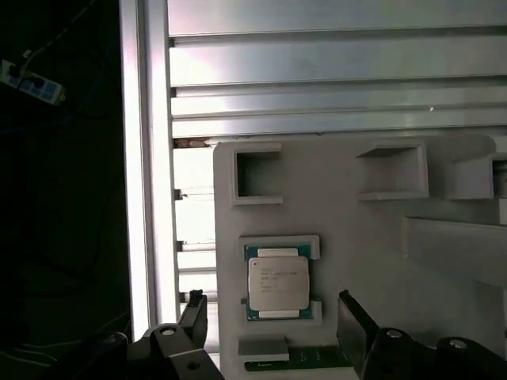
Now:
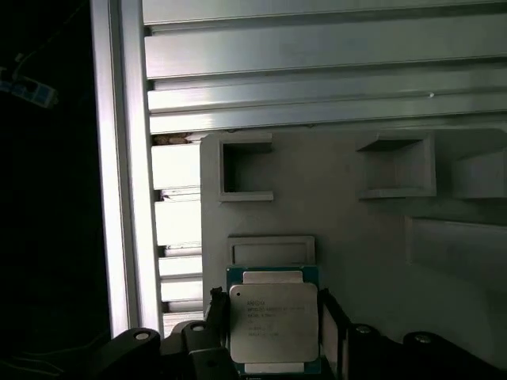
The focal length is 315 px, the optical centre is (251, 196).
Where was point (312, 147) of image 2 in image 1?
[320, 153]
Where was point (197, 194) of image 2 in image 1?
[213, 196]
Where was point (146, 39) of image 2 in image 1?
[170, 49]
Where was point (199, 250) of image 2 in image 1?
[214, 246]
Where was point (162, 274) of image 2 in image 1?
[180, 267]
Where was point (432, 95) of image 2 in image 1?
[432, 109]
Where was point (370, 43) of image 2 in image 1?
[374, 59]
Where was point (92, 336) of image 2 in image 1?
[92, 329]
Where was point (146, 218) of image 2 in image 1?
[167, 214]
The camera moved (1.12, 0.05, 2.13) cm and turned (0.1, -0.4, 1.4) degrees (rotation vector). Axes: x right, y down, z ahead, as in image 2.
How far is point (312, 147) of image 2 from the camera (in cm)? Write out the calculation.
Same point in image 1: (320, 153)
Lens distortion: small
Without the rotation = (320, 153) rotated by (-0.1, 0.4, -1.4) degrees = (321, 152)
Shift in x = 321 - 312 = 9 px, too small to triangulate
Depth by eye ~ 21.7 cm
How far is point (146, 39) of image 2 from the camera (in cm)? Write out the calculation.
Same point in image 1: (170, 49)
Lens distortion: small
Without the rotation = (170, 49) rotated by (-0.1, 0.4, -1.4) degrees = (169, 52)
Shift in x = 169 - 146 = 23 px
Pixels from centre = 169 - 251 = -82 px
Depth = (focal length * move right - pixels from centre * move ahead) / shift = (315 * 1.12 - (-82) * 2.13) / 23 = (352.8 - (-174.66)) / 23 = 527.46 / 23 = 22.9 cm
